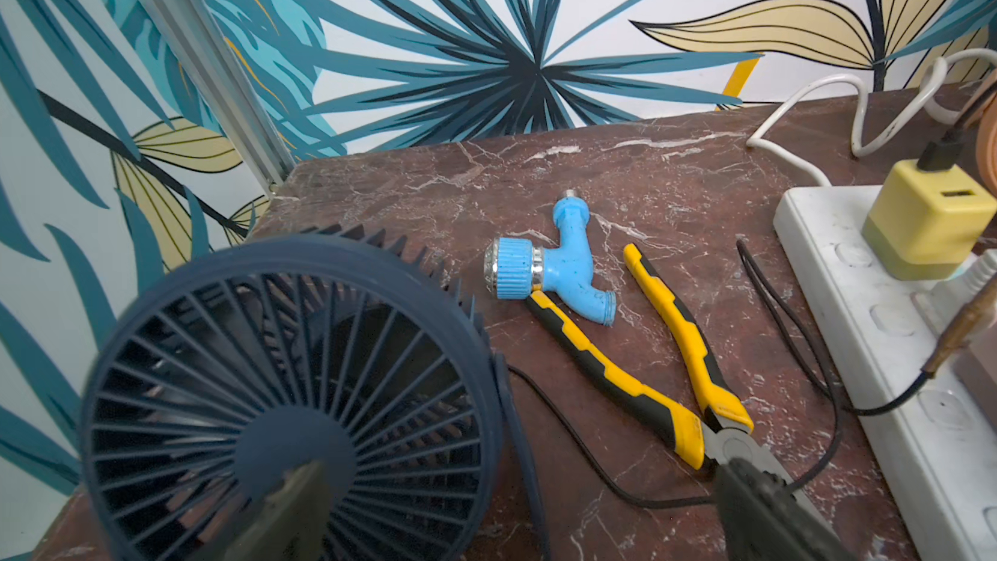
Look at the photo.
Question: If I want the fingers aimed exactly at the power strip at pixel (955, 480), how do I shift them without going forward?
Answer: right by 0.168m, down by 0.057m

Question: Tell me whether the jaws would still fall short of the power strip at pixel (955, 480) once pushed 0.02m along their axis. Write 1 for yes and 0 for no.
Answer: 1

